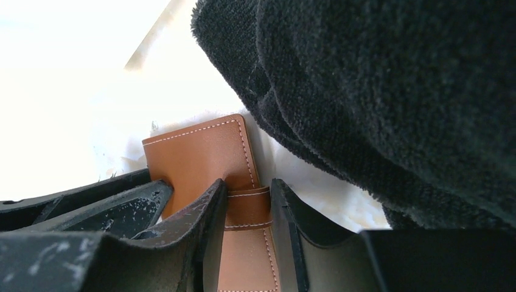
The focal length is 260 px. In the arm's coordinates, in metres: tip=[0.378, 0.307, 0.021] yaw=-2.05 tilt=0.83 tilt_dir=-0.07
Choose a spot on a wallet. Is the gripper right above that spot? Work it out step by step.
Wallet: at (201, 153)
Going straight down, the gripper lands at: (251, 184)
Error right in the picture: about -0.029 m
Error up in the picture: about 0.017 m
Picture right, in the arm's axes = (cos(yaw), sin(yaw)) = (cos(-2.05), sin(-2.05)) = (-0.461, -0.887)
Picture up, in the arm's axes = (-sin(yaw), cos(yaw)) = (0.887, -0.461)
Move = error right * picture right + error up * picture up = -0.029 * (-0.461, -0.887) + 0.017 * (0.887, -0.461) = (0.028, 0.018) m
New position = tip + move = (0.378, 0.307) + (0.028, 0.018) = (0.406, 0.325) m
Length of the move = sqrt(0.028^2 + 0.018^2) = 0.033 m
Lined up (within 0.02 m)? 0.033 >= 0.02, so no
